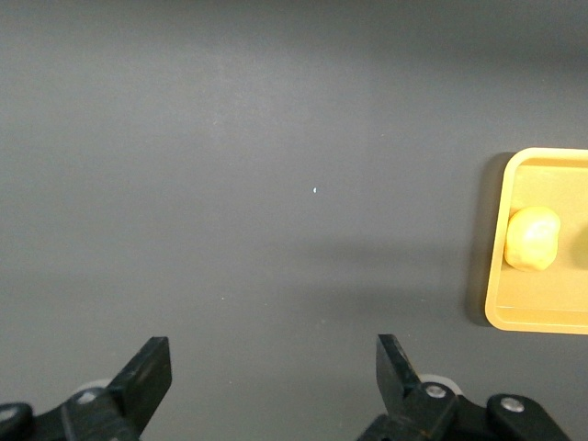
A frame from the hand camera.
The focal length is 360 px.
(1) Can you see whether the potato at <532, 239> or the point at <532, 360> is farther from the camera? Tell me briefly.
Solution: The point at <532, 360>, it's more distant.
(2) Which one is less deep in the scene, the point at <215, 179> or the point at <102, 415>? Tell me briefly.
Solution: Closer: the point at <102, 415>
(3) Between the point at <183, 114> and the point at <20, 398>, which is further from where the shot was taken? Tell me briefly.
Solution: My answer is the point at <20, 398>.
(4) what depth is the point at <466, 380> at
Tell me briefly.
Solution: The point at <466, 380> sits about 56.9 centimeters away.
